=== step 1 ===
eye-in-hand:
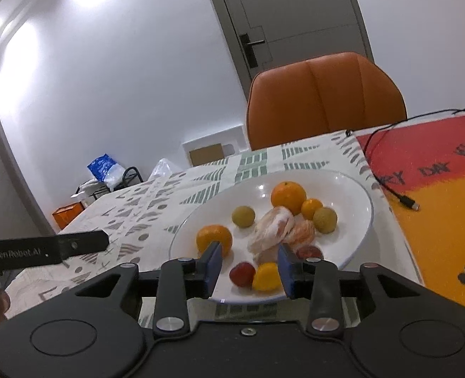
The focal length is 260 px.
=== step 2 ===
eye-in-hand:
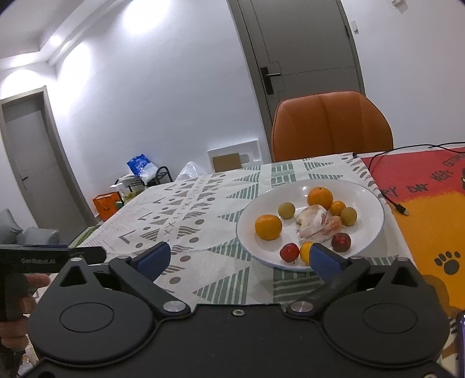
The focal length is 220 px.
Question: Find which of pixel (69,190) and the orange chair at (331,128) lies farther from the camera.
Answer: Pixel (69,190).

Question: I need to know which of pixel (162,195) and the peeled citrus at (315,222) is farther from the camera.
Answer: Pixel (162,195).

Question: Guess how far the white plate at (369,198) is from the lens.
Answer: 0.28 m.

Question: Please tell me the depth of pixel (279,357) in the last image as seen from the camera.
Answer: 0.04 m.

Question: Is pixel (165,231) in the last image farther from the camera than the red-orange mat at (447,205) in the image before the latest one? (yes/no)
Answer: Yes.

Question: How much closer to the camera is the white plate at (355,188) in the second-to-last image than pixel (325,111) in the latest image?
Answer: 0.51 m.

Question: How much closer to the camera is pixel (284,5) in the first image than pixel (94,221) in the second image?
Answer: 1.09 m.

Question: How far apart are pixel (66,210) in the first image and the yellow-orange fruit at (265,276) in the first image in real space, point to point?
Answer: 2.65 m.

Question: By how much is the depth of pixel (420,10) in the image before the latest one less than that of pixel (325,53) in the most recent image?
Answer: 0.69 m.

